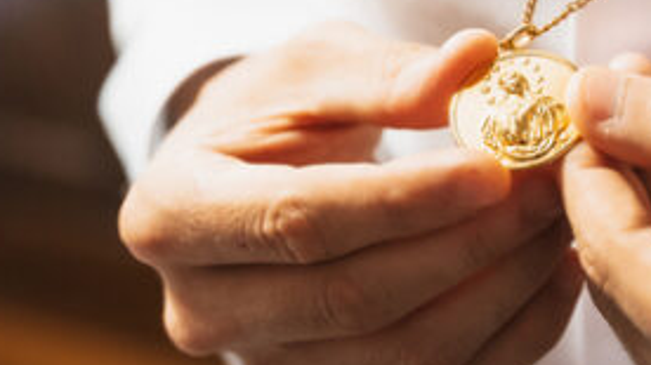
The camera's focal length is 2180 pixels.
Operator: Does the round gold pendant seen at (517, 109) measure less than 5cm from side to side? True or false?
Robot: true
Operator: Quick one: depth of the round gold pendant seen at (517, 109), in cm? Just the number.
Robot: 32.9
